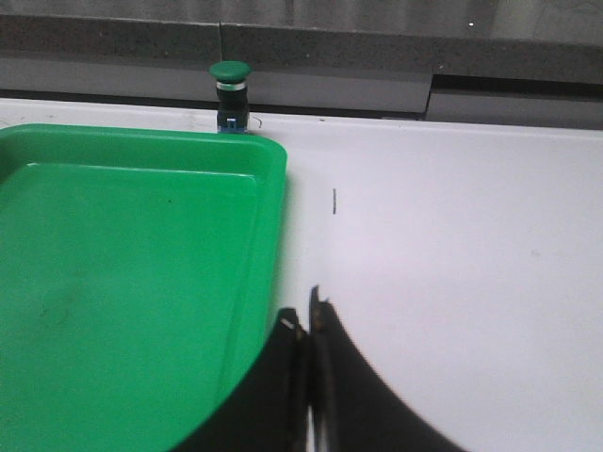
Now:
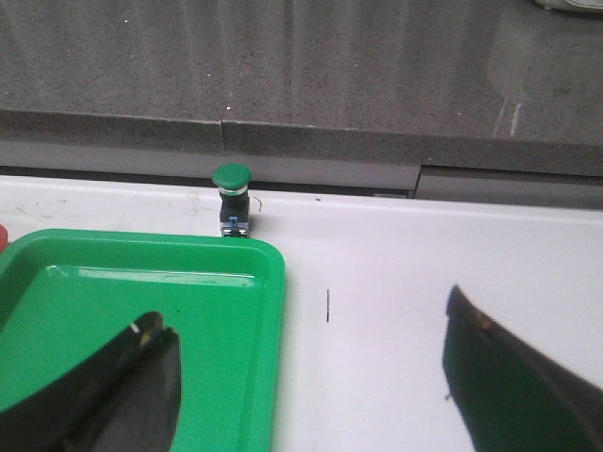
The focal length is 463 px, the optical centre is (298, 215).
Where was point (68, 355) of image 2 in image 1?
[43, 235]
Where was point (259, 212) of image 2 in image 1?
[259, 128]
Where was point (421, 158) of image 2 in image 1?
[432, 66]
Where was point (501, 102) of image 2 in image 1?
[514, 18]
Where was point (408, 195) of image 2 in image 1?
[417, 118]
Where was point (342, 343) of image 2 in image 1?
[350, 232]
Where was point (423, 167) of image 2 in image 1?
[434, 79]
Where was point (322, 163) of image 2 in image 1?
[327, 78]
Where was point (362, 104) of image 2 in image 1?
[368, 17]
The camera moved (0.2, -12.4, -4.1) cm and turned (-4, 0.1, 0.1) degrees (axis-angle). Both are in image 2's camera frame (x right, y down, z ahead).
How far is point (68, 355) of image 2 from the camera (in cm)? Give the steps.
In image 1: (43, 235)
Lens distortion: small
Without the rotation = (43, 235) rotated by (4, -0.1, -0.1) degrees = (42, 203)
Disparity in y = 203 - 355 = -152 px
Pixels from centre = 203 - 215 = -12 px
Depth = (focal length * move down - pixels from centre * move ahead) / disparity = (463 * (-12.4) - (-12) * (-4.1)) / (-152) = (-5741.2 - 49.2) / (-152) = -5790.4 / (-152) = 38.1 cm
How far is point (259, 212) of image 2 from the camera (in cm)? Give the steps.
In image 1: (259, 128)
Lens distortion: small
Without the rotation = (259, 128) rotated by (4, -0.1, -0.1) degrees = (257, 94)
Disparity in y = 94 - 212 = -118 px
Pixels from centre = 94 - 215 = -121 px
Depth = (focal length * move down - pixels from centre * move ahead) / disparity = (463 * (-12.4) - (-121) * (-4.1)) / (-118) = (-5741.2 - 496.1) / (-118) = -6237.3 / (-118) = 52.9 cm
